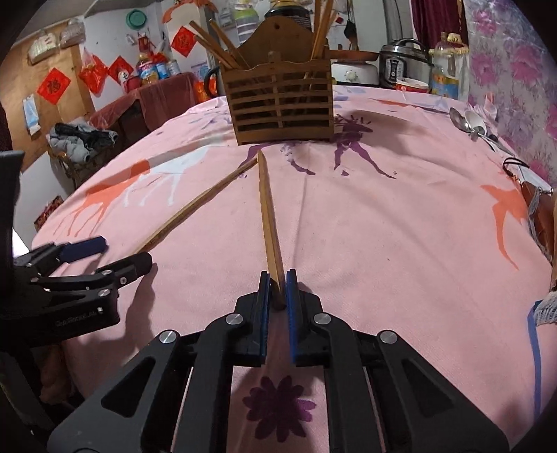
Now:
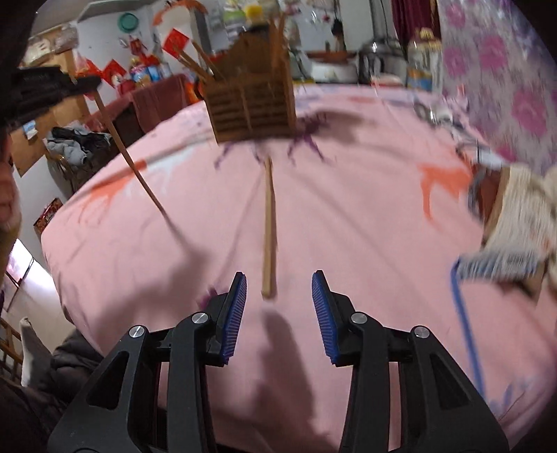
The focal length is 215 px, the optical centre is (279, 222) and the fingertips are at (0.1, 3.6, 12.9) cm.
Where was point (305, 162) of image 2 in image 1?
[359, 172]
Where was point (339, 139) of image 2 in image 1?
[389, 148]
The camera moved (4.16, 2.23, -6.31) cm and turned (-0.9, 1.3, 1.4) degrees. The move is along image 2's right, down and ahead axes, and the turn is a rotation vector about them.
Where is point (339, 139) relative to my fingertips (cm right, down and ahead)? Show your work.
Match in image 1: (389, 148)
Lens distortion: too large to triangulate
Depth by eye ≈ 30.5 cm
Right of the camera ≈ 9.4 cm
Down from the camera ≈ -12.8 cm
Offset = (right, down, depth) - fingertips = (9.4, -12.8, 30.5) - (0.1, 3.6, 12.9) = (9.3, -16.4, 17.6) cm
Between the fingers? no
